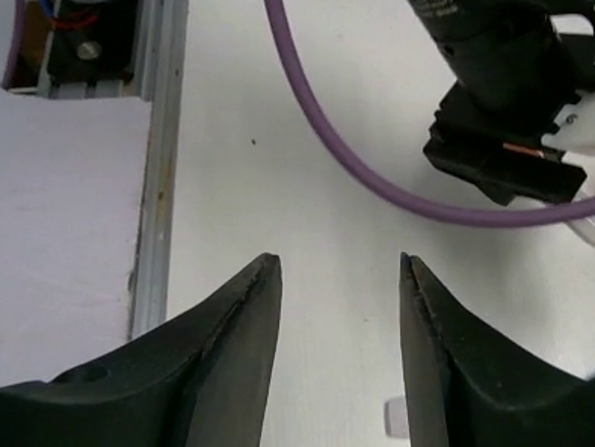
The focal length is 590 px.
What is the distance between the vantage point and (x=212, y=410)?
87 mm

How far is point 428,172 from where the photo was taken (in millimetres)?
443

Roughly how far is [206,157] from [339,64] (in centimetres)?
13.7

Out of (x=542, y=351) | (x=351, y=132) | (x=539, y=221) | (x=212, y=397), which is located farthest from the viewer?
(x=351, y=132)

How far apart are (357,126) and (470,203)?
0.11 metres

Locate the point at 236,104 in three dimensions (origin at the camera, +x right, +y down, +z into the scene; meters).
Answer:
(-0.049, -0.097, 0.487)

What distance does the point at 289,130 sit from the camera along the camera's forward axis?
0.47 m

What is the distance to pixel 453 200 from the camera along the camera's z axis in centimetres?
43.1

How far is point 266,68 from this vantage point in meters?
0.50

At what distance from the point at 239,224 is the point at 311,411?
143 millimetres

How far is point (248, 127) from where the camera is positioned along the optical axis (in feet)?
1.56

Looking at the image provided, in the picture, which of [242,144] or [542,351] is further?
[242,144]

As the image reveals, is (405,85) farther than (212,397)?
Yes

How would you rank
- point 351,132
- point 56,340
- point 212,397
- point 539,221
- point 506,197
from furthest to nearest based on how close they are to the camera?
point 351,132
point 56,340
point 506,197
point 539,221
point 212,397

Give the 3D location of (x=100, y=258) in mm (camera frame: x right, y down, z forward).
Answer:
(-138, 25, 435)

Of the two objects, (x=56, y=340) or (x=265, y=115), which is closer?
(x=56, y=340)

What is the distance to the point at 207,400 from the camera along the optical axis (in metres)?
0.08

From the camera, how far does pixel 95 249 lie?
0.44 m

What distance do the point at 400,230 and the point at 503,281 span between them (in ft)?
0.27

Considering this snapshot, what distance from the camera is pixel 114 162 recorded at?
469 millimetres

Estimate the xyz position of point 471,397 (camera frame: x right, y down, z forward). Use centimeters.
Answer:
(2.0, 2.0, 6.6)

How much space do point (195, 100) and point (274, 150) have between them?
8.3 centimetres

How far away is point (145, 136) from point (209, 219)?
92 millimetres
